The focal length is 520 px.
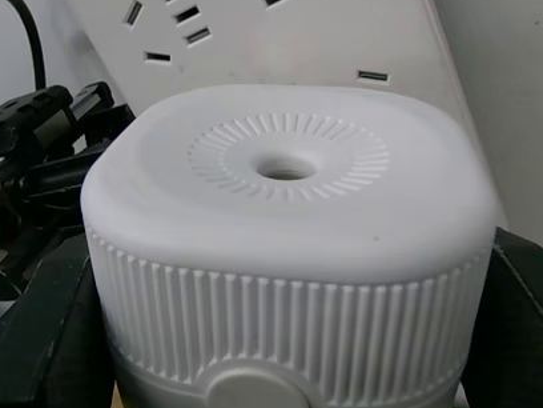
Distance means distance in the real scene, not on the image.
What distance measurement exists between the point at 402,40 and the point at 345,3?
0.017m

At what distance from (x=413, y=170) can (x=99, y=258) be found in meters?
0.045

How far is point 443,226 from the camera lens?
2.49 inches

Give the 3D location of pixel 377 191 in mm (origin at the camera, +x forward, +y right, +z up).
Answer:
(70, 14, 2)

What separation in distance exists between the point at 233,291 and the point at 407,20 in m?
0.090

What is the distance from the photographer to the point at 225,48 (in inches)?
5.27

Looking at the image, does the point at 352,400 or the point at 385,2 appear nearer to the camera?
the point at 352,400

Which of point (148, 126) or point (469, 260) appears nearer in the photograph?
point (469, 260)

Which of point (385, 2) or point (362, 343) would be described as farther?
point (385, 2)

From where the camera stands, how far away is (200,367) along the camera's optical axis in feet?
0.218

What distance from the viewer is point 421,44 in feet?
0.414

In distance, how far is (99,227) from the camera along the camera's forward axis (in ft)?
0.213

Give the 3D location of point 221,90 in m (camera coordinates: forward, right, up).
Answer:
(0.102, -0.010, 0.022)

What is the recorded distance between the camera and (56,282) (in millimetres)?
71

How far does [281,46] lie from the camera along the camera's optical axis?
0.131 meters

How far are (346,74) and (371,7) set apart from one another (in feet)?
0.057

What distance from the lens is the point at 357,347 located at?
0.063 metres
